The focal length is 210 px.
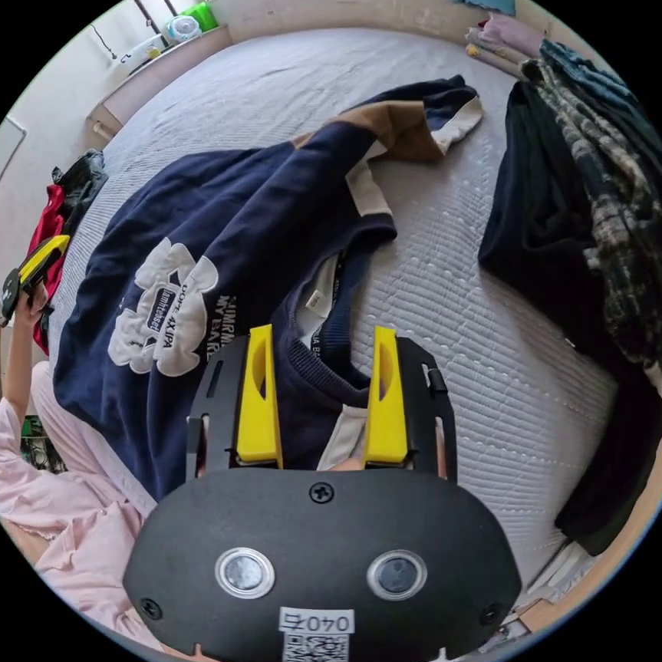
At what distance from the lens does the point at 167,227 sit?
0.634 ft

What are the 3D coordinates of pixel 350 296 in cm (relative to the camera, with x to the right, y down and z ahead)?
(1.4, -2.6, 15.7)

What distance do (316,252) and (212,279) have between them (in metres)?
0.086

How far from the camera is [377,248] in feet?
0.548

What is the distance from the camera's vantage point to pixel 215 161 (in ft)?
0.680

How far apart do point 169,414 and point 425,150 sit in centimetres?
35.4

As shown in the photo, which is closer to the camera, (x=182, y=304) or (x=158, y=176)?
(x=182, y=304)

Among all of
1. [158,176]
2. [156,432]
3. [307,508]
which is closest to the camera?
[307,508]

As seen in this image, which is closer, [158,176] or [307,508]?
[307,508]

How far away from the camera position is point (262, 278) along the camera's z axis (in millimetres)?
164

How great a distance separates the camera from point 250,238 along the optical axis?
149 mm

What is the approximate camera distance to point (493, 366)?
0.476ft

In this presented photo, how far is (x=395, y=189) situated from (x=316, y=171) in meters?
0.081

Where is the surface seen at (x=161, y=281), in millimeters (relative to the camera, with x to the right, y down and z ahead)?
(-171, -49, 171)

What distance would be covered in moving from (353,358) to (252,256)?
10.9 centimetres

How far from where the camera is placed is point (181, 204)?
19.9cm

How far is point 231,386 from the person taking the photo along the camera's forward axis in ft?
0.256

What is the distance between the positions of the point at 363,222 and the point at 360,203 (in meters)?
0.022

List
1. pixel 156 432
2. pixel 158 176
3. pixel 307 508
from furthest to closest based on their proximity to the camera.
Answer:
pixel 158 176 → pixel 156 432 → pixel 307 508

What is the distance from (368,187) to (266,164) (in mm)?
129

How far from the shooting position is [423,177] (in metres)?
0.174

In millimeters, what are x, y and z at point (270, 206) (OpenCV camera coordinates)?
(-47, -98, 148)

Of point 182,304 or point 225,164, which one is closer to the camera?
point 182,304
